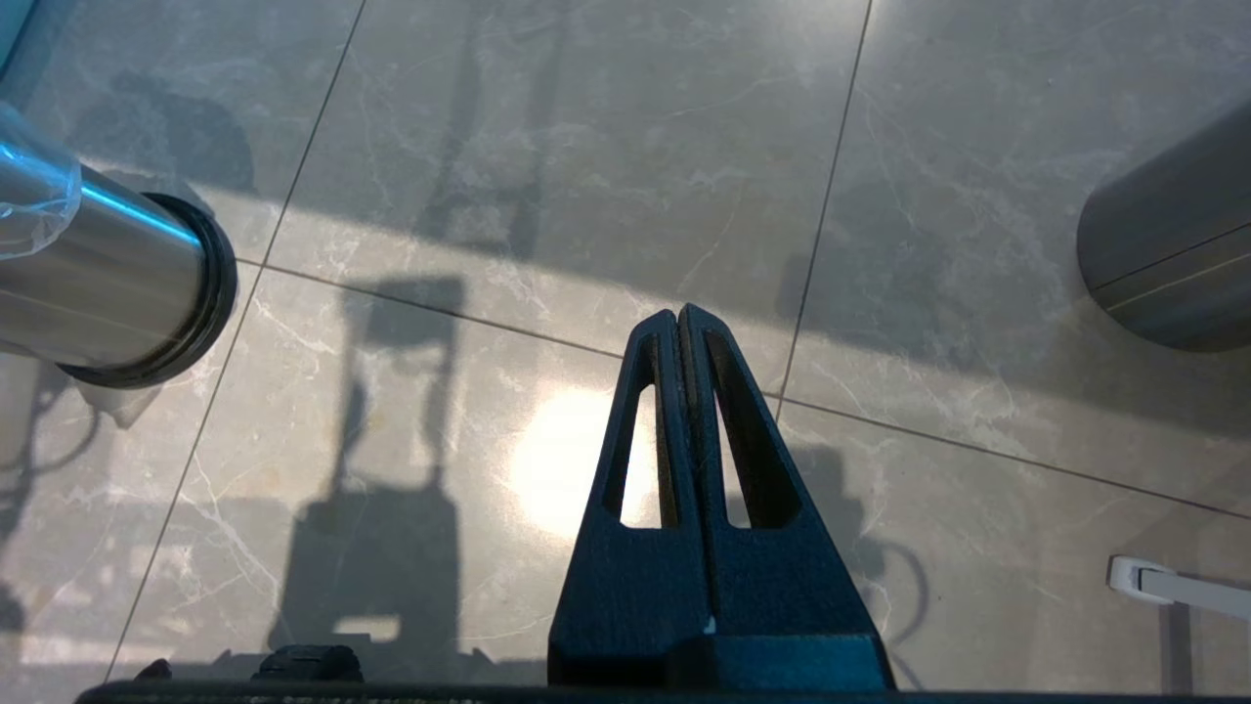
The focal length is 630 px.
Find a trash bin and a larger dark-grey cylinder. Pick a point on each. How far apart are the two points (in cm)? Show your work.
Trash bin: pixel (107, 284), depth ≈ 56.6 cm
Larger dark-grey cylinder: pixel (1172, 243), depth ≈ 55.7 cm
Gap in the image plane ≈ 96.7 cm
Depth gap = 56.6 - 55.7 = 0.9 cm
Distance = √(gap in the image plane² + depth gap²) = √(96.7² + 0.9²) = 96.7 cm
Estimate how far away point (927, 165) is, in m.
0.69
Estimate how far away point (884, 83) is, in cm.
70.7
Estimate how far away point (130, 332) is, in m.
0.62
